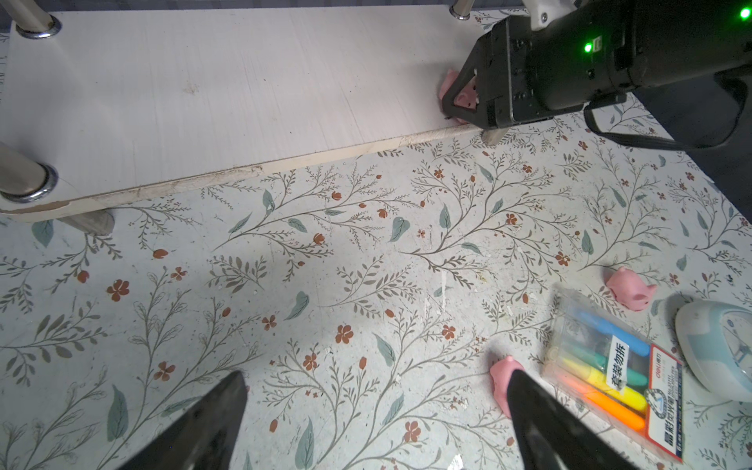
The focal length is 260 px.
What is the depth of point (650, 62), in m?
0.15
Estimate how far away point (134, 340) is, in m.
0.21
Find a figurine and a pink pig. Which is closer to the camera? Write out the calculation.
Figurine: at (502, 369), depth ≈ 24.2 cm
Pink pig: at (633, 294), depth ≈ 30.0 cm
Depths: 24.2 < 30.0
Closer: figurine
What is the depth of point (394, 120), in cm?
27.2
